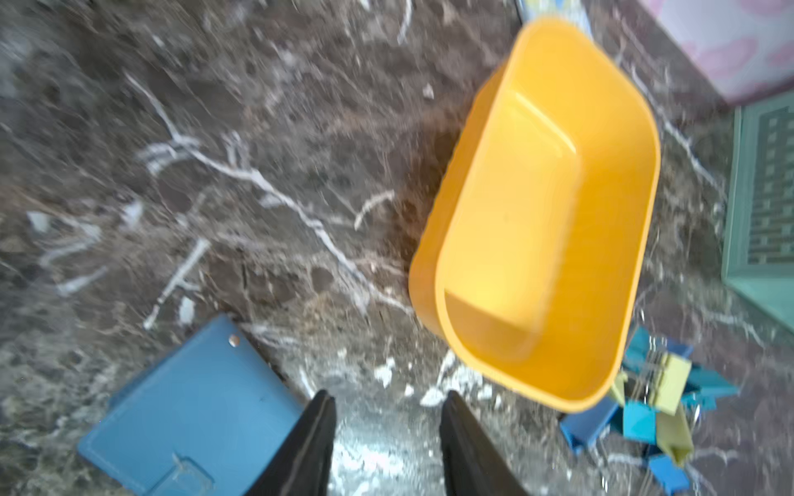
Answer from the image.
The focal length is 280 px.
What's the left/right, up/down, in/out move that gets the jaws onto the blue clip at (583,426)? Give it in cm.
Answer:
right by 17.4 centimeters, then down by 16.2 centimeters, then forward by 9.2 centimeters
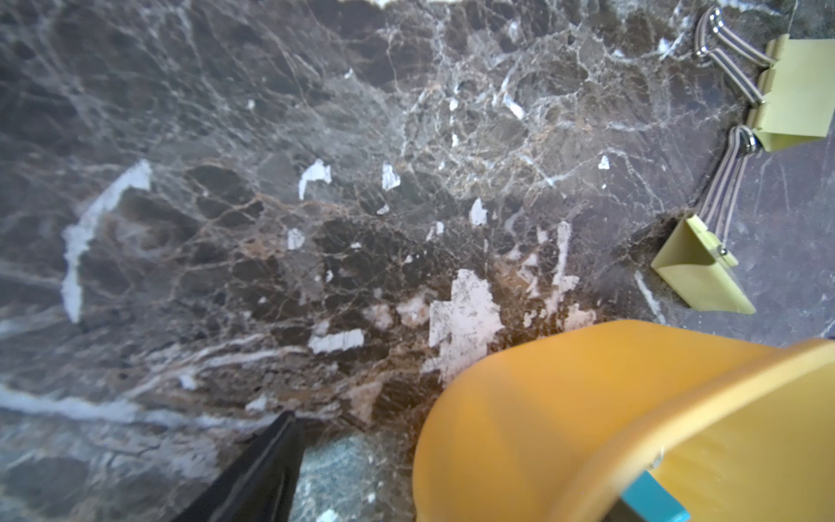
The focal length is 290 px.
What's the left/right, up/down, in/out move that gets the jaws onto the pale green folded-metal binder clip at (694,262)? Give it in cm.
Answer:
right by 13.0 centimeters, then up by 2.6 centimeters, then forward by 5.6 centimeters
